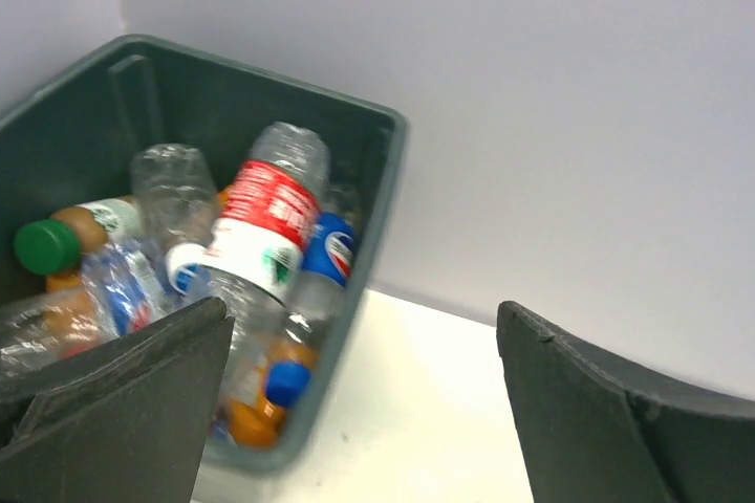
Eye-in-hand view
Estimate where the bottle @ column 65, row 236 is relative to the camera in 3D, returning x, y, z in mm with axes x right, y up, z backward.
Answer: -231, 16, -334
